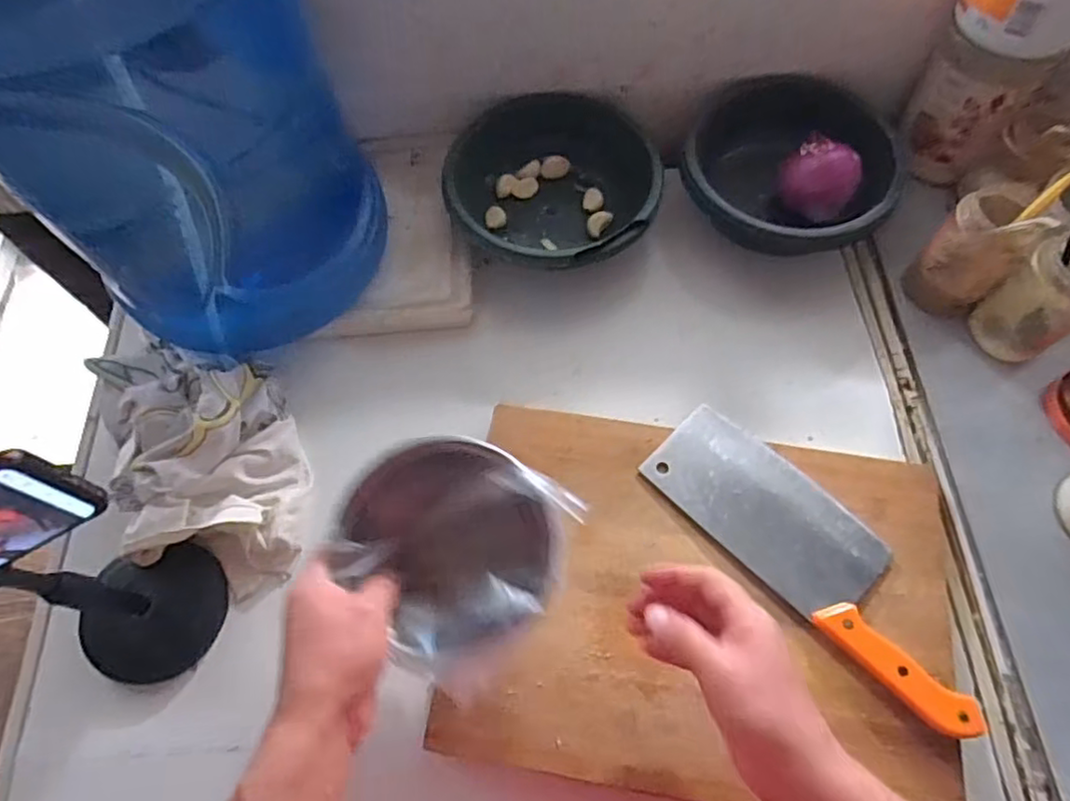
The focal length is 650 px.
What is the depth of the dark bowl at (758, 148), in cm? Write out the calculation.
Opposite edges: (679, 166), (900, 166)
Real size ≈ 22.0 cm
Size in the image = 900 - 679 = 221 px
Distance from the camera = focal length * real size / size in the image = 650 * 22.0 / 221 = 64.7 cm
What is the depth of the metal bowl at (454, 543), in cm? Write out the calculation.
Opposite edges: (523, 463), (398, 661)
Real size ≈ 15.2 cm
Size in the image = sqrt((523 - 398)^2 + (661 - 463)^2) = 234 px
Distance from the camera = focal length * real size / size in the image = 650 * 15.2 / 234 = 42.2 cm
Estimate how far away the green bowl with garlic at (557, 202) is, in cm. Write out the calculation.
Opposite edges: (441, 180), (664, 180)
Real size ≈ 22.8 cm
Size in the image = 664 - 441 = 223 px
Distance from the camera = focal length * real size / size in the image = 650 * 22.8 / 223 = 66.5 cm
